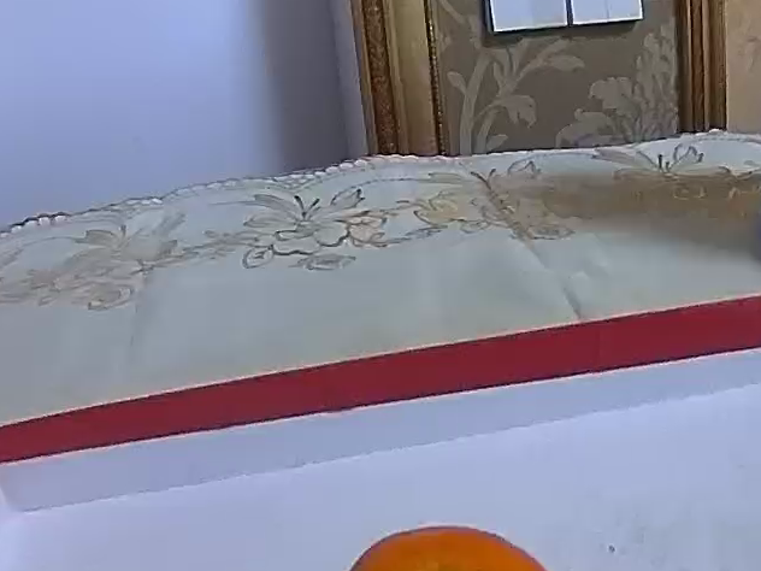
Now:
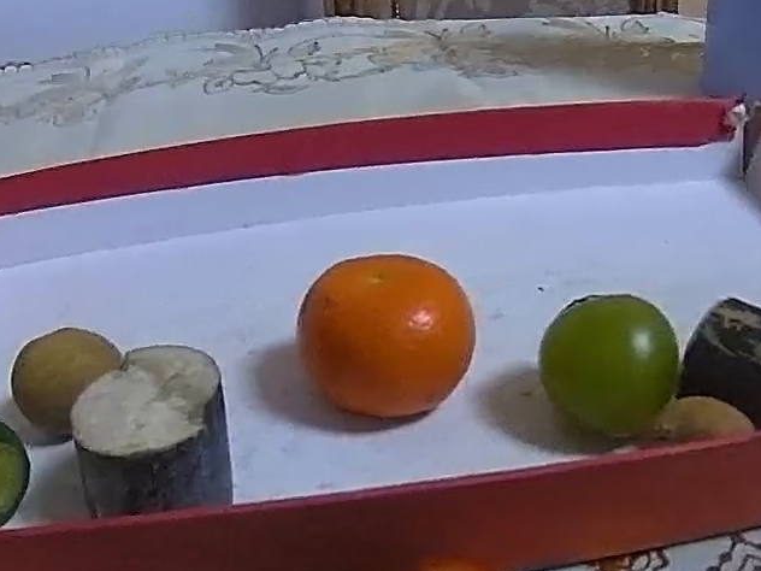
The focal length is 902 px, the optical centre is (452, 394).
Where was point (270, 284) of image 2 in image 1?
[325, 548]
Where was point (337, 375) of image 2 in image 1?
out of view
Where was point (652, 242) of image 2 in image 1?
[726, 472]
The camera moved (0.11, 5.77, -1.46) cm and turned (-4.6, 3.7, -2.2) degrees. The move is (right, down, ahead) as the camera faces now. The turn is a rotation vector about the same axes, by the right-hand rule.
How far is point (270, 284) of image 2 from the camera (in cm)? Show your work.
Same point in image 1: (325, 548)
Lens distortion: small
With the camera's turn undone = (325, 548) rotated by (4.6, -3.7, 2.2) degrees = (262, 470)
Shift in y = 470 - 284 = 186 px
Pixels from centre = 470 - 394 = 76 px
Depth = (focal length · move down - pixels from centre · move ahead) / shift = (902 · 5.77 - 76 · (-1.46)) / 186 = (5204.54 - (-110.96)) / 186 = 5315.5 / 186 = 28.6 cm
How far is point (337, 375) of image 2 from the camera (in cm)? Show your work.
Same point in image 1: out of view, so can't triangulate
Estimated depth ≈ 21.2 cm
